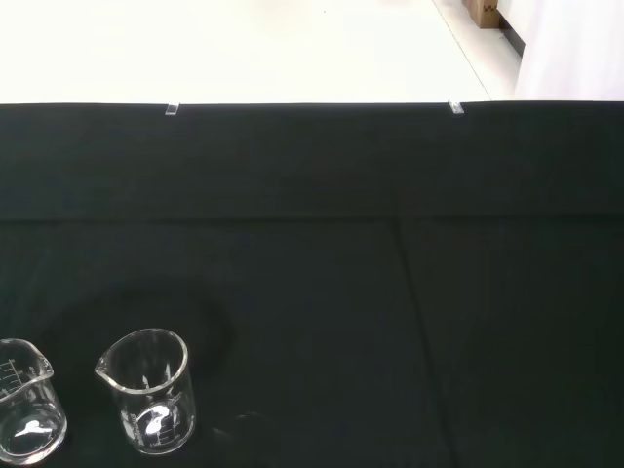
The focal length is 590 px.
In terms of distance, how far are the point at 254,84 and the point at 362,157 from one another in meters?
0.882

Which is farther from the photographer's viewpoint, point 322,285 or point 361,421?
point 322,285

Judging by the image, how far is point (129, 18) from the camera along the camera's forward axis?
203.1 centimetres

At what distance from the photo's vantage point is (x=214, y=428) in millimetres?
553

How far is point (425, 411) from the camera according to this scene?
0.571 metres

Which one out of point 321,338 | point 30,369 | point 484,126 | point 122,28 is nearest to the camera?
point 30,369

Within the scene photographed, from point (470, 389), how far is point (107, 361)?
0.343m

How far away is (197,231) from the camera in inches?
30.19

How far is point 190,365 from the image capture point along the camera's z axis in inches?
23.88

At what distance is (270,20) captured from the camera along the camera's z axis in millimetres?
2070

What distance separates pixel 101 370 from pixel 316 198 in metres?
0.410

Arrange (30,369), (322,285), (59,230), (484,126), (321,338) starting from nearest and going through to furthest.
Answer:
(30,369)
(321,338)
(322,285)
(59,230)
(484,126)

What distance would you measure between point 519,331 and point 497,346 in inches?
1.41

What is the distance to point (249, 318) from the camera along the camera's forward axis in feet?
2.152

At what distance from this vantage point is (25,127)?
954mm

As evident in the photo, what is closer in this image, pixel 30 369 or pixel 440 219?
pixel 30 369

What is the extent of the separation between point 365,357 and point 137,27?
5.555 ft

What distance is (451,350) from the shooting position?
2.061ft

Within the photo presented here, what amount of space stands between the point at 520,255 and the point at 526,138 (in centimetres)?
29.2

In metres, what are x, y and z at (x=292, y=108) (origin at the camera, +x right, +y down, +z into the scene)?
(-0.039, -0.218, 1.022)

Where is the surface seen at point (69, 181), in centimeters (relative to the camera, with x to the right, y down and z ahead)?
(-34.4, -7.6, 84.5)

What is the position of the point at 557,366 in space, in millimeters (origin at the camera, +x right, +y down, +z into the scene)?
(249, 134, 616)

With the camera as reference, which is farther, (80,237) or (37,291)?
(80,237)
